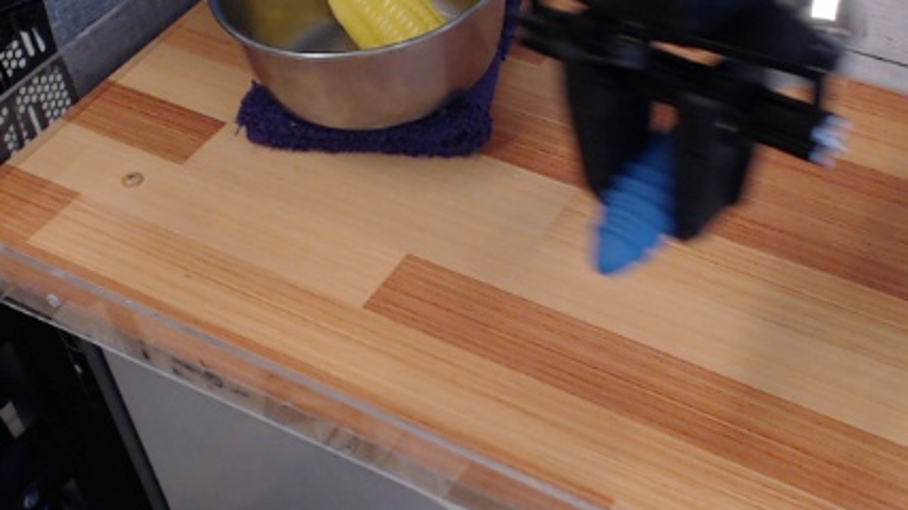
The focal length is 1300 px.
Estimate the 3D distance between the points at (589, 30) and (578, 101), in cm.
2.0
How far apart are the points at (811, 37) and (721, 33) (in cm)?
2.2
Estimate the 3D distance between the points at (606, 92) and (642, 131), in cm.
2.7
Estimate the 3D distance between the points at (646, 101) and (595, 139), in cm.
2.3
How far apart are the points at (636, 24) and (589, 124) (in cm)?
4.1
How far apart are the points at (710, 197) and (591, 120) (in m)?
0.04
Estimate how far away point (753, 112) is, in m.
0.34
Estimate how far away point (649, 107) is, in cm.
38.3
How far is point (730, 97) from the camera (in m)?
0.33
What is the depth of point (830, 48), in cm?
32.0
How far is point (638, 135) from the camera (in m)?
0.39
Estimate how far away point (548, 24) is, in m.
0.37
